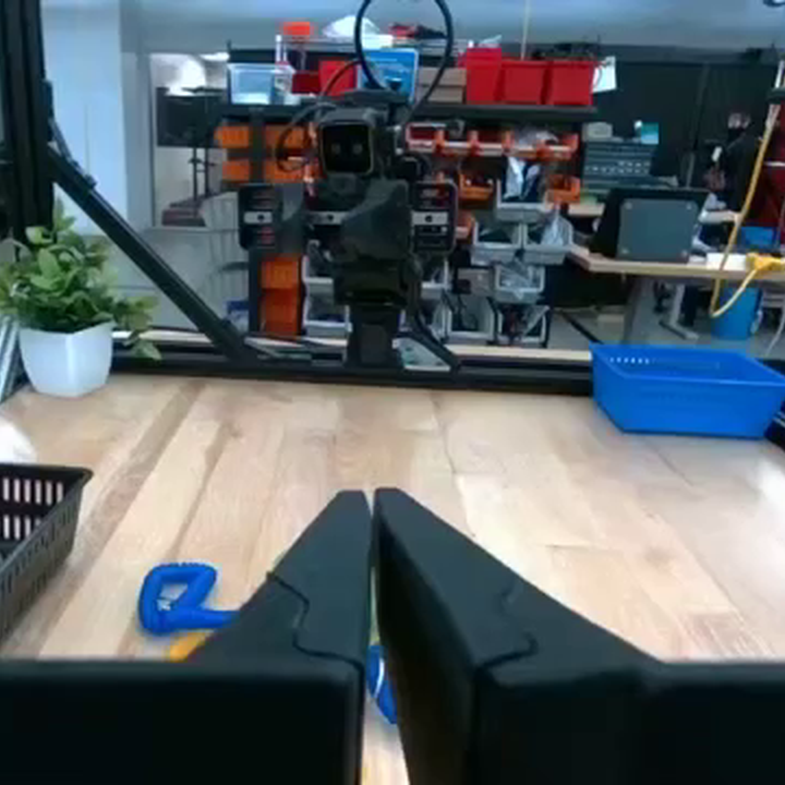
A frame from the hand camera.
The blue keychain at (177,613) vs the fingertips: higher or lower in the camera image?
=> In the camera image, the blue keychain at (177,613) appears lower than the fingertips.
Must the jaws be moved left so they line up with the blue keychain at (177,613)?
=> yes
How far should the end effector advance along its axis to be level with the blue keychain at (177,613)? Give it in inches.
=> I'd say 8.2 inches.
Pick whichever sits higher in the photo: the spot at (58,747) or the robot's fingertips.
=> In the photo, the robot's fingertips appear higher than the spot at (58,747).
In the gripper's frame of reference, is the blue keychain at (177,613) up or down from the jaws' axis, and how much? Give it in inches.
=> Go 7.1 inches down.
